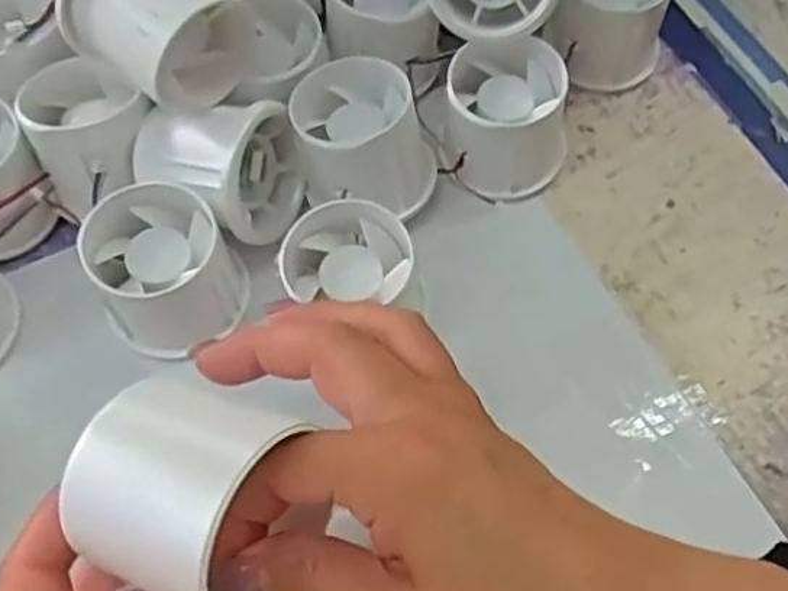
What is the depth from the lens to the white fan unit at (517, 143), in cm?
37.0
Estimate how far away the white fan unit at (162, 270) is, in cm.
33.5
